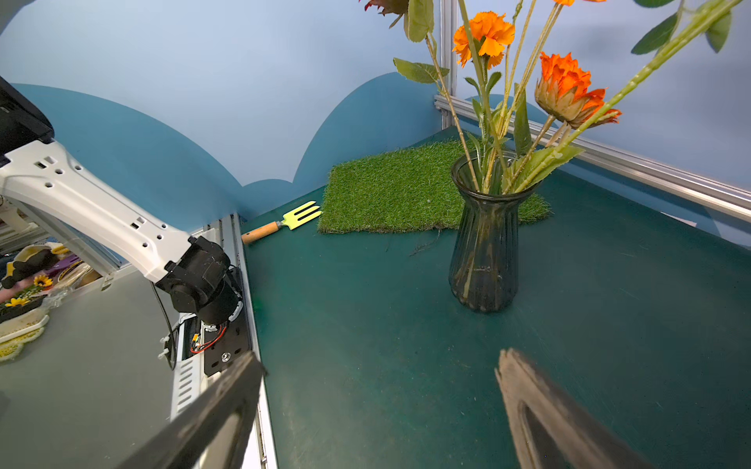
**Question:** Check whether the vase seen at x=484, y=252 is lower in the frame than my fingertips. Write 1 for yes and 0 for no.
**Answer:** 0.

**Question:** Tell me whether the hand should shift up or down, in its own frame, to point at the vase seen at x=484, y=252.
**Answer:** In the gripper frame, the vertical direction toward the vase seen at x=484, y=252 is down.

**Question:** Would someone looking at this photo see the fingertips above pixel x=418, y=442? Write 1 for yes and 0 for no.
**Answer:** 1.

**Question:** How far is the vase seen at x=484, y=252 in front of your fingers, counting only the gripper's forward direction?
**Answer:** Along the tool axis, the vase seen at x=484, y=252 sits beyond the tool tip by 240 mm.

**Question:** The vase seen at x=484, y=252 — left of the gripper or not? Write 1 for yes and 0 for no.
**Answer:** 0

